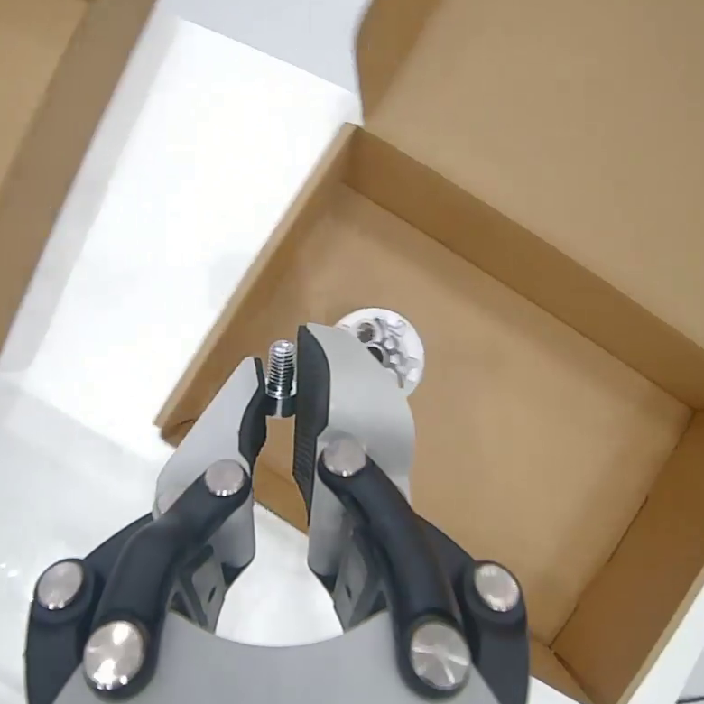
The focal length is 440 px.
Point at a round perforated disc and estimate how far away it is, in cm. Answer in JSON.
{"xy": [395, 354], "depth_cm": 25.5}
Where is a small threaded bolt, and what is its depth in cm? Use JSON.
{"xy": [279, 380], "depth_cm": 12.2}
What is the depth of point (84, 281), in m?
0.317
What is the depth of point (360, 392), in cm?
10.2
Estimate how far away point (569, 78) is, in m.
0.218
